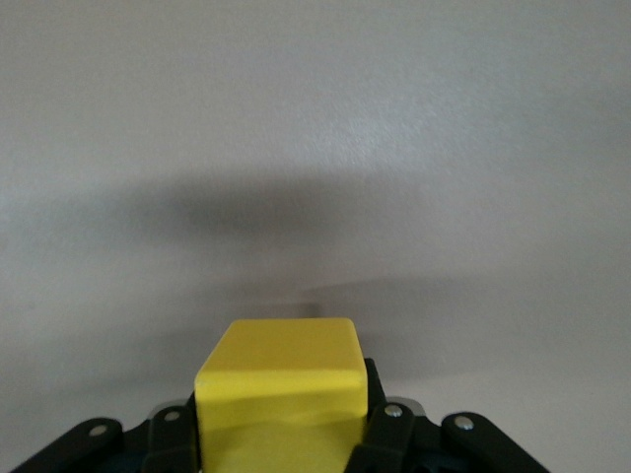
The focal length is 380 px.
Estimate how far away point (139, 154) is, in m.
0.177
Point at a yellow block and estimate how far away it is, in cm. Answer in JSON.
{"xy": [281, 384], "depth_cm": 10.8}
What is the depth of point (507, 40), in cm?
16.8
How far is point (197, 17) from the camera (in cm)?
16.7
